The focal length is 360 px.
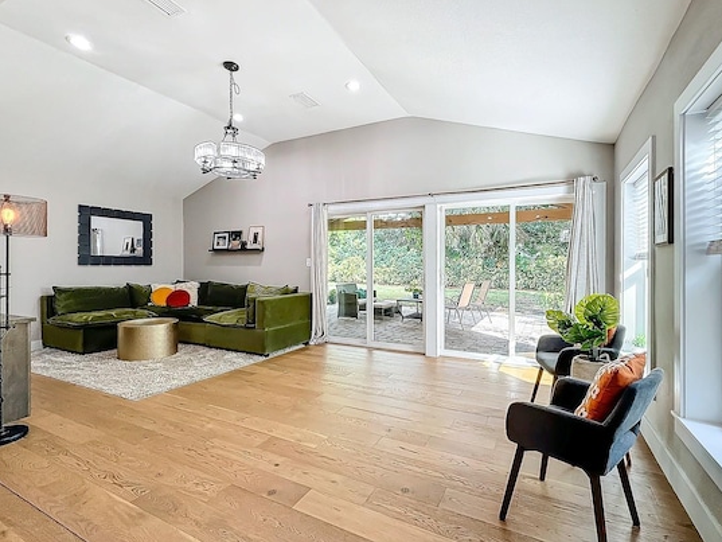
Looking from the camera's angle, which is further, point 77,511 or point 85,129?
point 85,129

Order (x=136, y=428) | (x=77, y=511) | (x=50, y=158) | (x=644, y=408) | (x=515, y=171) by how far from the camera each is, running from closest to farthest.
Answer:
1. (x=644, y=408)
2. (x=77, y=511)
3. (x=136, y=428)
4. (x=515, y=171)
5. (x=50, y=158)

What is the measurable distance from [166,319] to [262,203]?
7.68ft

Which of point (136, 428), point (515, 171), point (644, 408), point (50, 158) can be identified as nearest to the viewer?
point (644, 408)

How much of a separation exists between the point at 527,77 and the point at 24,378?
4.46m

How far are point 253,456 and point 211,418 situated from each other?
2.44 ft

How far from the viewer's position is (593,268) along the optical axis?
359 centimetres

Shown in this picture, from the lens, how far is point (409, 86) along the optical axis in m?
3.57

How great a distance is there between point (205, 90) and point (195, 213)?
3.12 meters

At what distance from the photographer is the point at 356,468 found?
2.10 metres

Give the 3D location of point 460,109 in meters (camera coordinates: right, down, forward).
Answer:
(1.10, -1.78, 3.84)

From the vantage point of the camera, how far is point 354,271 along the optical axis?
5444 millimetres

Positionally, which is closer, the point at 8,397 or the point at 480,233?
the point at 8,397

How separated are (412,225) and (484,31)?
2.86 metres

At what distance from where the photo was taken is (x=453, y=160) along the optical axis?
4473 mm

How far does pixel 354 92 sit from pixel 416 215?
1736 mm

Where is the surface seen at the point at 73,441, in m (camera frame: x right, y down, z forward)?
(-1.89, 1.12, 2.45)

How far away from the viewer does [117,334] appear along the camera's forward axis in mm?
4688

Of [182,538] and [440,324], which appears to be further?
[440,324]

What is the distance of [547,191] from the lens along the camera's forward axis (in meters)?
3.94

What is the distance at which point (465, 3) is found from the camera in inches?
77.9

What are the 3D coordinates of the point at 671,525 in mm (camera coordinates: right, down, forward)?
(1428, 1163, 1580)

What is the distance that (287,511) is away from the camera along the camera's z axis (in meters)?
1.75
